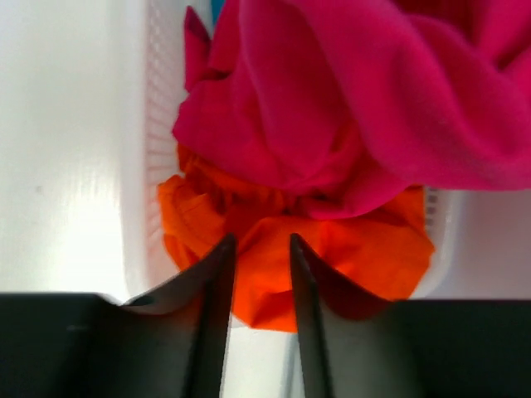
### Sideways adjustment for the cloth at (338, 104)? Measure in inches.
For the cloth at (338, 104): 1.4 inches right.

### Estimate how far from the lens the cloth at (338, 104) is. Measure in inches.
Depth: 6.0 inches.

